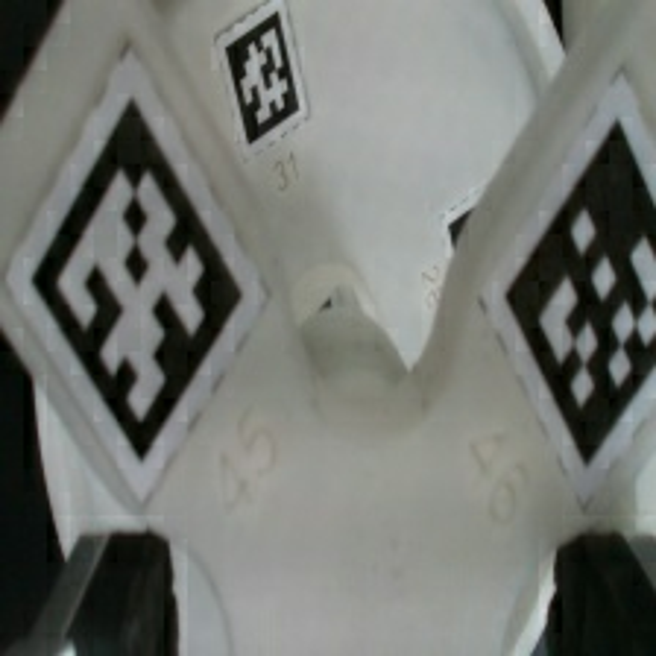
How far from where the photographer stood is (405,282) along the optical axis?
0.587ft

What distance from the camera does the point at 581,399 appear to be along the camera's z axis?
0.224 ft

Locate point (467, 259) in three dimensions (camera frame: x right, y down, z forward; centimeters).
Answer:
(2.0, -0.5, 7.0)

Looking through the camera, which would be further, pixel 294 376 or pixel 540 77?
pixel 540 77

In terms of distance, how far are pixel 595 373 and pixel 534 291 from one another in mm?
12

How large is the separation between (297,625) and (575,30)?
16.0 cm

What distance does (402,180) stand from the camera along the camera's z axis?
0.17 metres

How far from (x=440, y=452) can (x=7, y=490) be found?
0.18m

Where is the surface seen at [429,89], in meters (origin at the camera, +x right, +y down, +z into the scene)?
(0.036, -0.049, 0.172)

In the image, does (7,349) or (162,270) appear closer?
(162,270)

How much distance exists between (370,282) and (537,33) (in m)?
0.08

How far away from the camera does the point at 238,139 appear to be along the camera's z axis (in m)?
0.17

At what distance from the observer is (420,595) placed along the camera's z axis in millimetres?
73

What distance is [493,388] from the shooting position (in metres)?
0.07

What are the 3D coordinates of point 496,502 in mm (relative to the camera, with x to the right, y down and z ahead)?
(25, 16, 72)

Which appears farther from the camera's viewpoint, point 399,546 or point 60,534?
point 60,534

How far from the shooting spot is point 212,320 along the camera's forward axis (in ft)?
0.20

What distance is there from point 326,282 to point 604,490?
0.11m

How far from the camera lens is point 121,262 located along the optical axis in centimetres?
6.0

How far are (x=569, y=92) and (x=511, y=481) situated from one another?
3.3cm

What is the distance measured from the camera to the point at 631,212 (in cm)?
6.6
